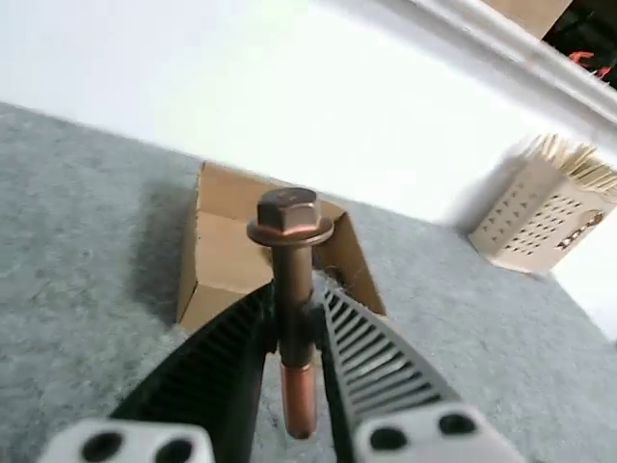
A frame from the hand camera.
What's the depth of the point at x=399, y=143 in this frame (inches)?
22.5 inches, roughly.
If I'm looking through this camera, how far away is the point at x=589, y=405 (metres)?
Approximately 0.480 metres.
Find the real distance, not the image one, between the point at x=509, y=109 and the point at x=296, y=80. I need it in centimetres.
Straight line: 30.4 centimetres.
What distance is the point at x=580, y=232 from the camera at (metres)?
I'd estimate 0.688 metres.
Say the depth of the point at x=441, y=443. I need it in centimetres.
Looks like 7.0 centimetres.
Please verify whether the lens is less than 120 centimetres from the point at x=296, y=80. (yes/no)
Yes.
